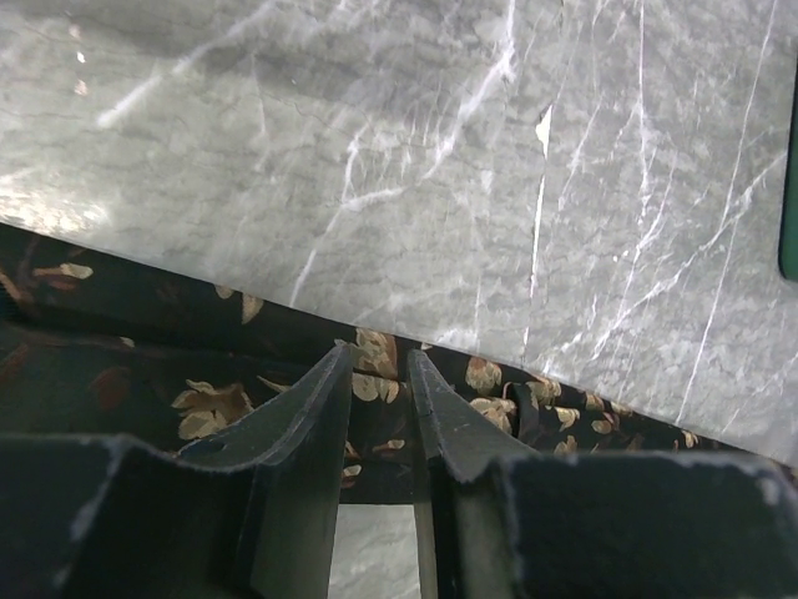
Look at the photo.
The gripper needs to line up with the green tray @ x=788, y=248; what side-to-side move does that take? -> Right 330 mm.
how much further forward from the gripper tips to the green tray -> 214 mm.
